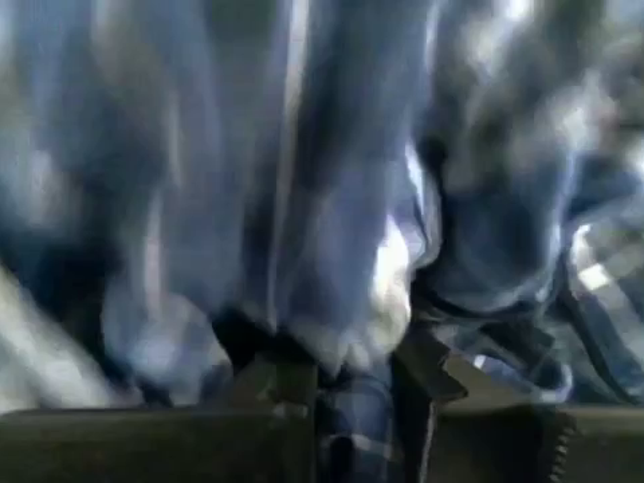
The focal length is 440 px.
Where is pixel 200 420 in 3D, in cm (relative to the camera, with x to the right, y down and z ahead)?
(-1.0, 1.4, 3.4)

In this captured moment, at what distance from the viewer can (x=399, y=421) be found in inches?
2.89

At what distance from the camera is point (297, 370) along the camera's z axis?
0.224 ft

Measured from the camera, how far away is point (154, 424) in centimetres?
3.4

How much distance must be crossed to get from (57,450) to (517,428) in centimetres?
4.1

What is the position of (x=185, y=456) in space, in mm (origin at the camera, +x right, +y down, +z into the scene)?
(-11, 18, 35)

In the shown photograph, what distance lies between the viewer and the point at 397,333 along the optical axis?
0.08 m

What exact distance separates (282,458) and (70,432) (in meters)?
0.02

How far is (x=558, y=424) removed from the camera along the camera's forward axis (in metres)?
0.04

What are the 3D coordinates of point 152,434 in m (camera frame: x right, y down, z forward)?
(-0.014, 0.015, 0.034)

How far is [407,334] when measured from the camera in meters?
0.08

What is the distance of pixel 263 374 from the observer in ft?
0.22

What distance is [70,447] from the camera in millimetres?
34

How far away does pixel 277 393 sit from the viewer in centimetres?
6.1
